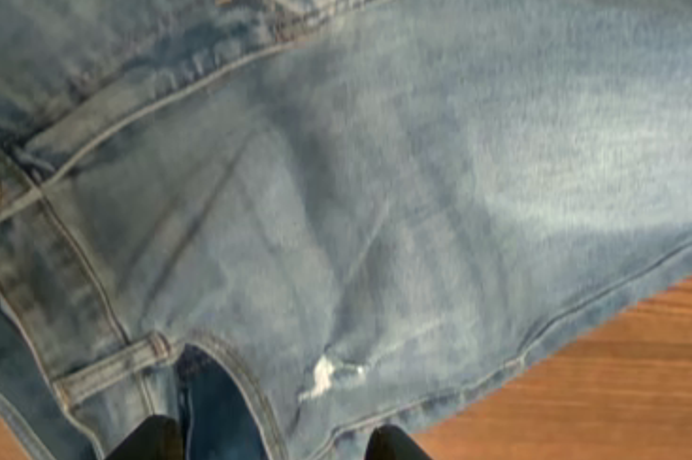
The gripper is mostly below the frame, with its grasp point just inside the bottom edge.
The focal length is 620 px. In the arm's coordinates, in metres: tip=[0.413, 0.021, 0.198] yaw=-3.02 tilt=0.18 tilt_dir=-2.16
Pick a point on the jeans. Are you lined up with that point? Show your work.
Jeans: at (244, 153)
Going straight down, the gripper lands at: (225, 169)
Offset right in the image ≈ 0.009 m
Offset up in the image ≈ 0.008 m
Image right, in the arm's axes = (cos(yaw), sin(yaw)) = (cos(-3.02), sin(-3.02)) = (-0.993, -0.121)
Image up, in the arm's axes = (-sin(yaw), cos(yaw)) = (0.121, -0.993)
Move = offset right × image right + offset up × image up = 0.009 × (-0.993, -0.121) + 0.008 × (0.121, -0.993) = (-0.008, -0.009) m
Goal = tip + move = (0.413, 0.021) + (-0.008, -0.009) = (0.405, 0.012) m
Length of the move = √((-0.008)² + (-0.009)²) = 0.012 m
Lined up (within 0.02 m)? 0.012 < 0.02, so yes
